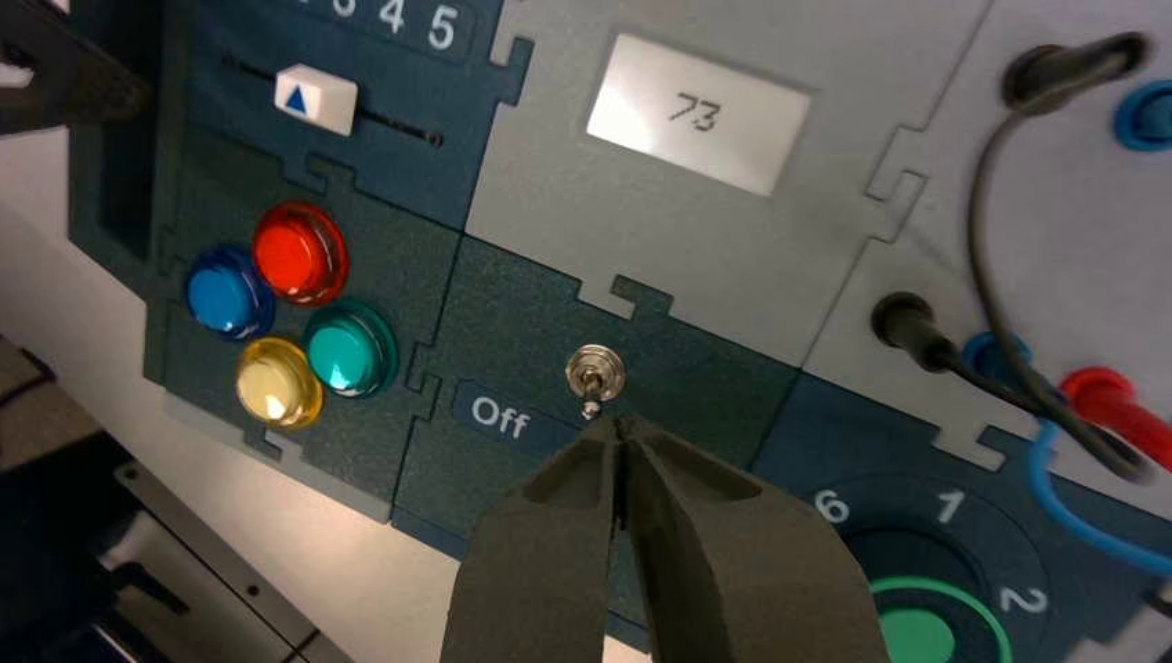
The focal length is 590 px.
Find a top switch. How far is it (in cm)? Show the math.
Location: (597, 372)
Endpoints: (572, 353), (611, 398)
Size in pixels = sqrt((611 - 572)^2 + (398 - 353)^2) = 60 px
Real size: about 1.7 cm
Depth = focal length * real size / size in pixels = 590 * 1.7 / 60 = 16.7 cm
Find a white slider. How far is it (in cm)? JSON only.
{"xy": [315, 100], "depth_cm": 15.3}
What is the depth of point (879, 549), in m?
0.151
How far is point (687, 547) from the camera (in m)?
0.082
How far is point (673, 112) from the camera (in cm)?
14.5
